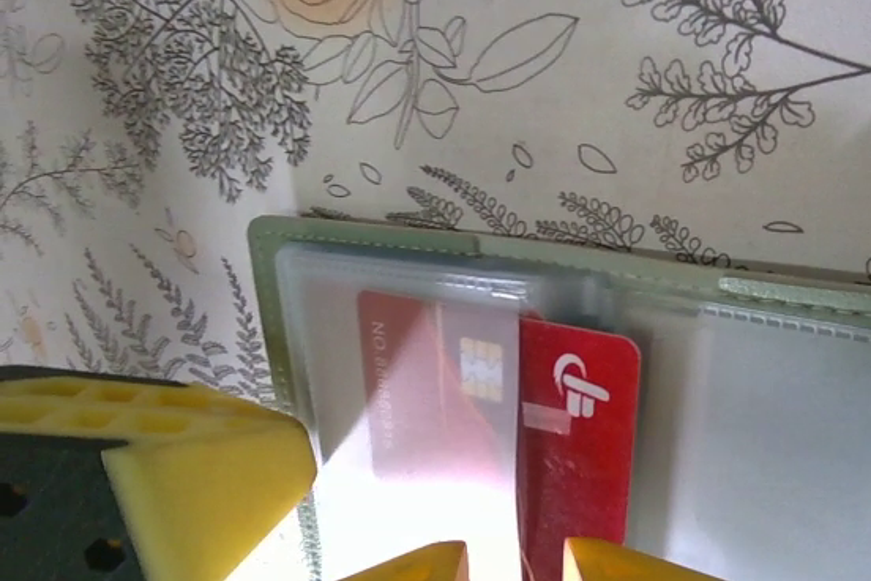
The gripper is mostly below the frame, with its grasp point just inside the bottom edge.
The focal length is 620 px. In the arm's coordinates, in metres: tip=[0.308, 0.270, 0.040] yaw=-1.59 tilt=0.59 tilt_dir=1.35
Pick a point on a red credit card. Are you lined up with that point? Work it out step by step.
Red credit card: pixel (583, 430)
Spot straight below the gripper: (566, 515)
Gap right in the picture ≈ 0.003 m
Gap up in the picture ≈ 0.016 m
Picture right, in the arm's axes = (cos(yaw), sin(yaw)) = (cos(-1.59), sin(-1.59)) = (-0.019, -1.000)
Picture up, in the arm's axes = (-sin(yaw), cos(yaw)) = (1.000, -0.019)
Move = gap right × picture right + gap up × picture up = 0.003 × (-0.019, -1.000) + 0.016 × (1.000, -0.019) = (0.016, -0.003) m
Target = tip + move = (0.308, 0.270) + (0.016, -0.003) = (0.324, 0.267) m
Distance to move = √(0.016² + (-0.003)²) = 0.016 m
Lined up (within 0.02 m)? 0.016 < 0.02, so yes
